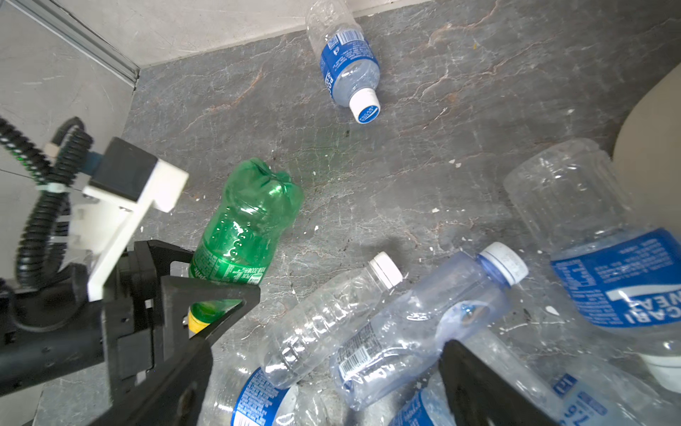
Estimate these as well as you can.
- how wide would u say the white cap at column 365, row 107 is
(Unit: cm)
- 3.0 cm
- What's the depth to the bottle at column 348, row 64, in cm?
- 25.8 cm
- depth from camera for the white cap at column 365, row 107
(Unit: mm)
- 261 mm
